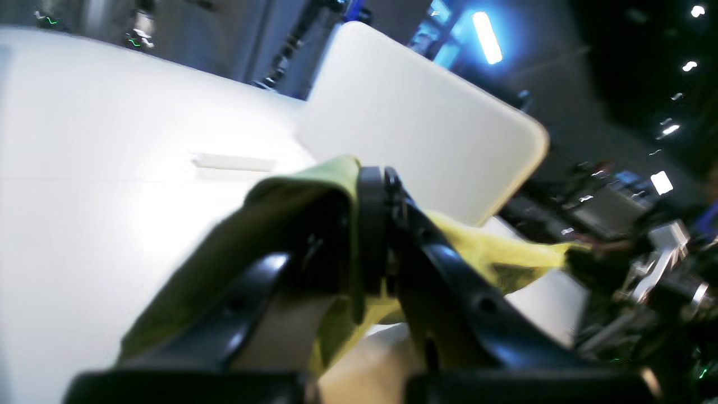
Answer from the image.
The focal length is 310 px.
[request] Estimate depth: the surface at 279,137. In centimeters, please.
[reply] 105.1 cm
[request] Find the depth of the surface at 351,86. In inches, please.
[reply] 39.0 in
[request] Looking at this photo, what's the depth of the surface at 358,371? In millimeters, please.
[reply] 485 mm
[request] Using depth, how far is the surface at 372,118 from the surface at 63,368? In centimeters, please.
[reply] 84.3 cm
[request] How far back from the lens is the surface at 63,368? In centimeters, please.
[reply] 31.6 cm
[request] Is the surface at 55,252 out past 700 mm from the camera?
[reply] nope
